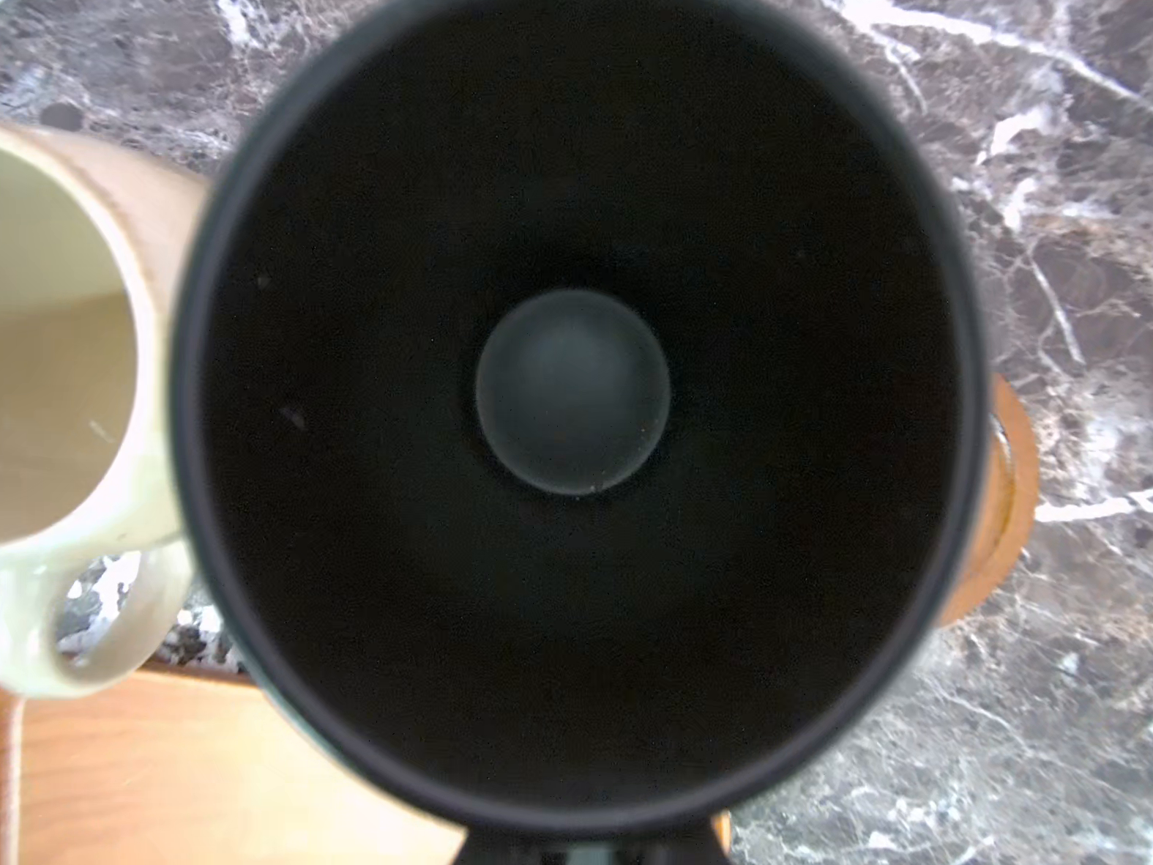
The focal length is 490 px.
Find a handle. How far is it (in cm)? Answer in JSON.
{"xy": [25, 585], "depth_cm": 11.6}
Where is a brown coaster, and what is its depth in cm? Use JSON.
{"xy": [1011, 485], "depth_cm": 18.8}
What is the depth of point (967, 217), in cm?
19.1
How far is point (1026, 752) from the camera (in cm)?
20.7
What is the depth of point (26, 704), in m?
0.207
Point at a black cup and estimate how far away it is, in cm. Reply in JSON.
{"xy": [650, 457], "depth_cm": 14.9}
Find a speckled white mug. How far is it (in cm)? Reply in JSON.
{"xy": [20, 414], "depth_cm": 14.3}
